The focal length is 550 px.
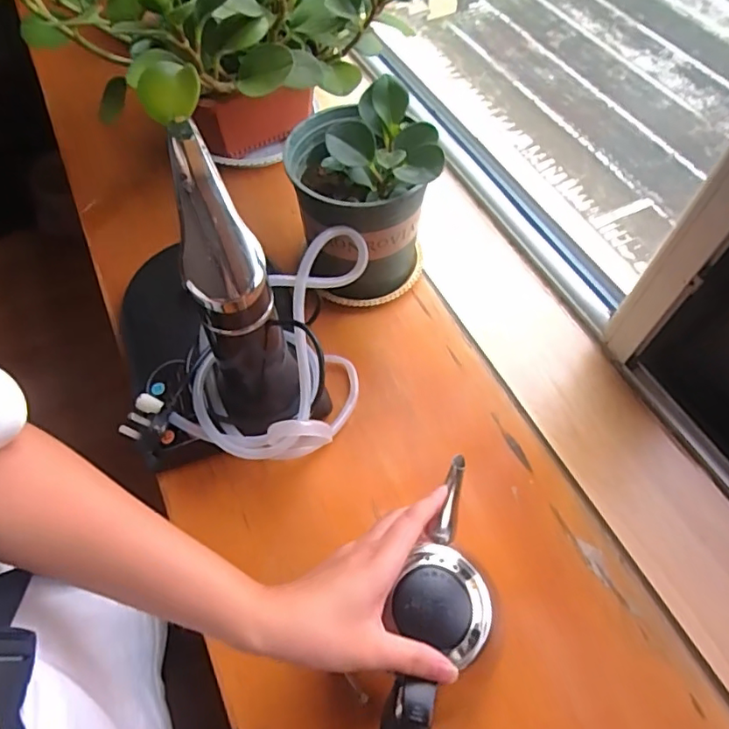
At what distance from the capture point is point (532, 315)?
2.198 ft

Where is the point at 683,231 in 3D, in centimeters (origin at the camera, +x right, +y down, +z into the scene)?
(27.2, -11.4, 47.6)

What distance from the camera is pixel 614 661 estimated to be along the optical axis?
1.597 ft

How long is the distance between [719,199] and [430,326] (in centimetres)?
30.2

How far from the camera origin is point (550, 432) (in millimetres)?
585

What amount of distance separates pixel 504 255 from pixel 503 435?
0.25 metres

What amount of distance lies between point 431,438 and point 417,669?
24.8 centimetres

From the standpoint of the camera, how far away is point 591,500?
0.55 m

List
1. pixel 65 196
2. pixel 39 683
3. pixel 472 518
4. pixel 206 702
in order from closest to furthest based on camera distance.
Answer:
1. pixel 39 683
2. pixel 472 518
3. pixel 206 702
4. pixel 65 196

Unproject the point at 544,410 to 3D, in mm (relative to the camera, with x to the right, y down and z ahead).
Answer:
(193, 48, 600)

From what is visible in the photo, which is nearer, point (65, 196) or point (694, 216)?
point (694, 216)

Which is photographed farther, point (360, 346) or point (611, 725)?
point (360, 346)

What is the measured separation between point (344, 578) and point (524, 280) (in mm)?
463

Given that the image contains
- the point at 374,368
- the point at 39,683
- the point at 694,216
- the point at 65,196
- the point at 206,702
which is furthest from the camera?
the point at 65,196

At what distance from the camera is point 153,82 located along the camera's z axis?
1.662ft

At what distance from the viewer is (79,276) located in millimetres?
1669

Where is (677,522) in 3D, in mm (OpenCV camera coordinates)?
(294, 148, 532)

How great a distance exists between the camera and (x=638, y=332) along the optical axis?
588 millimetres

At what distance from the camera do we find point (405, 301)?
2.171 feet

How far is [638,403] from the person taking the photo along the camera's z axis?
0.61 meters

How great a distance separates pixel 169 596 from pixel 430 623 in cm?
16.9

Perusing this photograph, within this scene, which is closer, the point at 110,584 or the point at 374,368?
the point at 110,584

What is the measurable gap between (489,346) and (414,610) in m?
0.37
